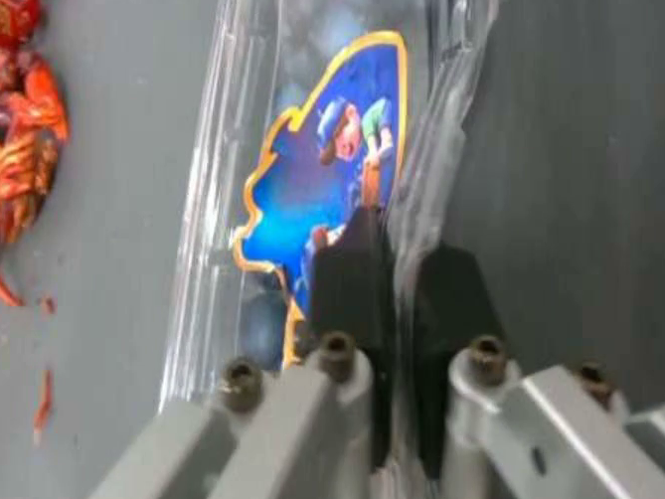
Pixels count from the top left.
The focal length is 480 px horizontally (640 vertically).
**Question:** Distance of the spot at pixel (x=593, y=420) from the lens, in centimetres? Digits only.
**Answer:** 7.1

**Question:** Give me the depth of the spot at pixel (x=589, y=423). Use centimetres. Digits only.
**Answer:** 7.1

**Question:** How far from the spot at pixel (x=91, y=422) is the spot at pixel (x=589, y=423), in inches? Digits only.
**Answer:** 8.1

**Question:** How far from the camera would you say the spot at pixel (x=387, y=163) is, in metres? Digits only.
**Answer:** 0.146

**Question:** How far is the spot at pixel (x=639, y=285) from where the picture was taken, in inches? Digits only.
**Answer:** 4.5

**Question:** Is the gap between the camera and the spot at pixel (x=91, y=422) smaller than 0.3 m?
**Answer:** yes

